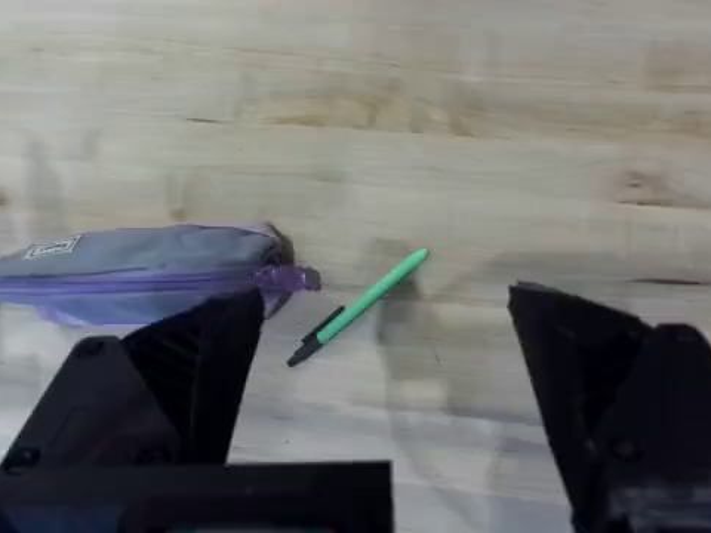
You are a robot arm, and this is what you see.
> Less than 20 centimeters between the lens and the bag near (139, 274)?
No
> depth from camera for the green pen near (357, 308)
43.7 centimeters
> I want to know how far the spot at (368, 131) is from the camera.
45.1 centimeters
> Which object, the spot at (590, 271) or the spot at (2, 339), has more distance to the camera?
The spot at (2, 339)
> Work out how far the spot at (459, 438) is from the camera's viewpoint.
42.5 centimeters
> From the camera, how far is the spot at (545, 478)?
41.3 centimeters
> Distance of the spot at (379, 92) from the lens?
45.1 centimeters
